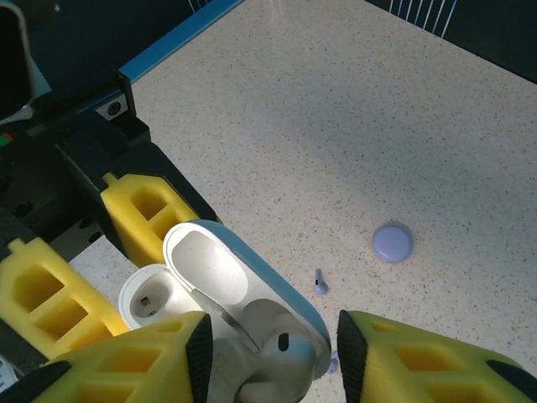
Input: How far to go forward till I'm level with the earbud at [321, 289]?
Output: Approximately 0.258 m
Input: how much to nudge the hand left or right for the earbud at [321, 289]
Output: 0.063 m right
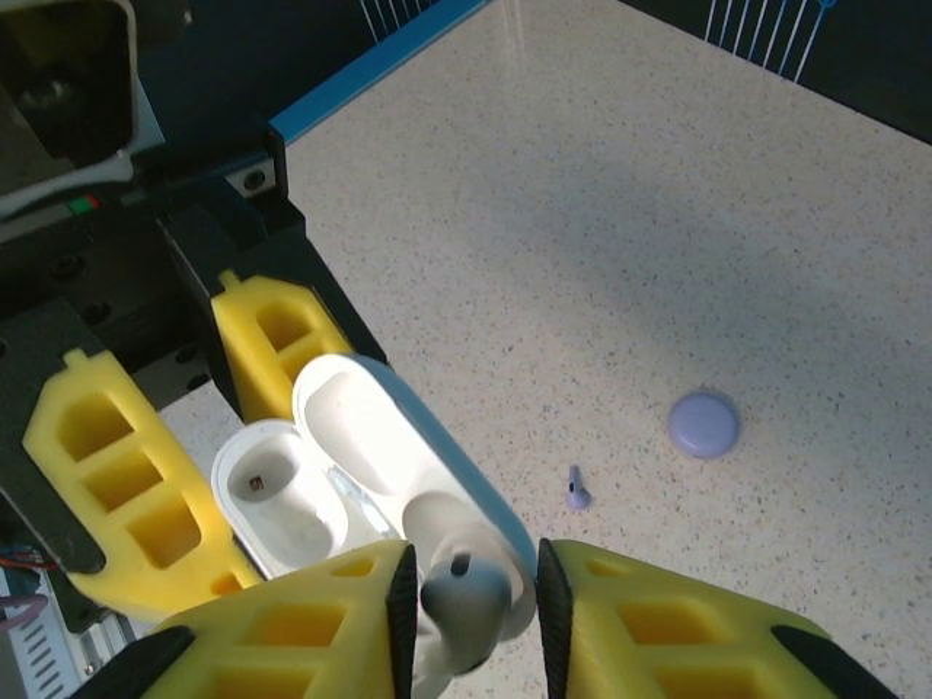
Input: How far to go forward till I'm level with the round purple disc at [704, 418]?
Output: Approximately 0.287 m
Input: how much to nudge the hand left or right for the round purple disc at [704, 418]
Output: 0.171 m right
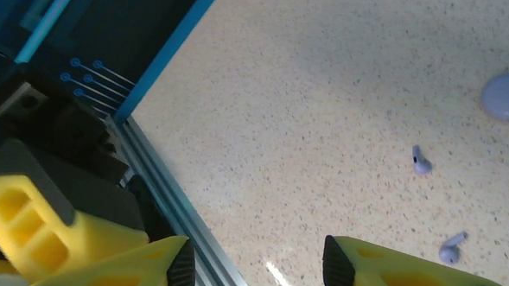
Input: How far to go forward till I'm level with the earbud at [422, 166]?
Output: Approximately 0.234 m
Input: how much to nudge the hand left or right for the earbud at [422, 166]
Output: 0.176 m right
